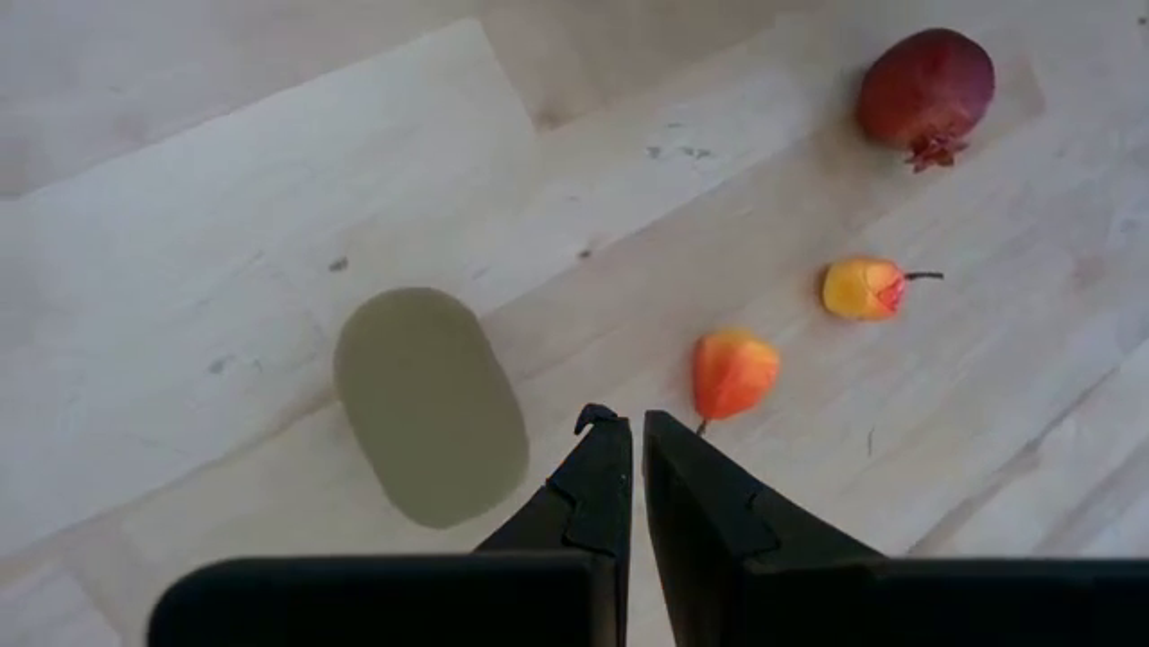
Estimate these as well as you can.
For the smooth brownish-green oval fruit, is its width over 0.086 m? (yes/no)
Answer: No.
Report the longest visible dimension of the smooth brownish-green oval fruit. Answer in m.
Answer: 0.067 m.
